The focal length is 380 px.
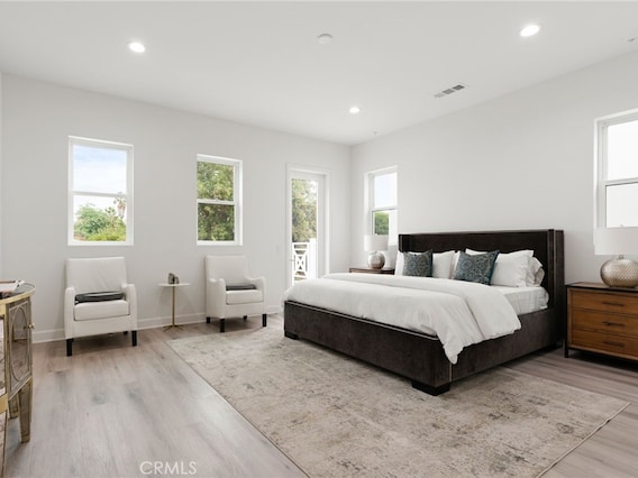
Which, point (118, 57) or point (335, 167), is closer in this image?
point (118, 57)

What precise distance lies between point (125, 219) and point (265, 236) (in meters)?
1.95

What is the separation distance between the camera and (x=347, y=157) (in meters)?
6.87

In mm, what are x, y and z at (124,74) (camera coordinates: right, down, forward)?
(-2052, -1735, 4020)

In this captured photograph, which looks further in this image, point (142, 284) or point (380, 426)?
point (142, 284)

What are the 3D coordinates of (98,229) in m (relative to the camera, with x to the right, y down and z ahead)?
(-2.70, -0.12, 4.68)

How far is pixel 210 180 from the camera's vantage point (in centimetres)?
552

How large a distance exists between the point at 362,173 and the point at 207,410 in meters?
4.96

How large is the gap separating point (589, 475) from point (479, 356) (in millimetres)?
1194

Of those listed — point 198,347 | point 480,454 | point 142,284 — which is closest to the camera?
point 480,454

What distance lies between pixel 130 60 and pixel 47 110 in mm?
1364

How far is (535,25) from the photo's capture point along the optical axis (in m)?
3.06

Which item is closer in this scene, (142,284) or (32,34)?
(32,34)

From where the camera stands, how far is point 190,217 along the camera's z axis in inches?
205

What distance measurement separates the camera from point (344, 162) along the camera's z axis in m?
6.83

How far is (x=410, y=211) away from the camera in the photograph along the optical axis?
575 cm

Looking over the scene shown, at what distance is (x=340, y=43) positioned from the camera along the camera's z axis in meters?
3.34

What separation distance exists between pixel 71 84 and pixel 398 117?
13.3 ft

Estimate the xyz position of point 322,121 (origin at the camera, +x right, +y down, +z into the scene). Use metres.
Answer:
(0.06, -1.71, 5.53)

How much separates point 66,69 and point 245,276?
3.11 meters

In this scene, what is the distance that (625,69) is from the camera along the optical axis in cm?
357

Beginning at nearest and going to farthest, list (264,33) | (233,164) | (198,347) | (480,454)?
1. (480,454)
2. (264,33)
3. (198,347)
4. (233,164)

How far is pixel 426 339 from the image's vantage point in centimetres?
271
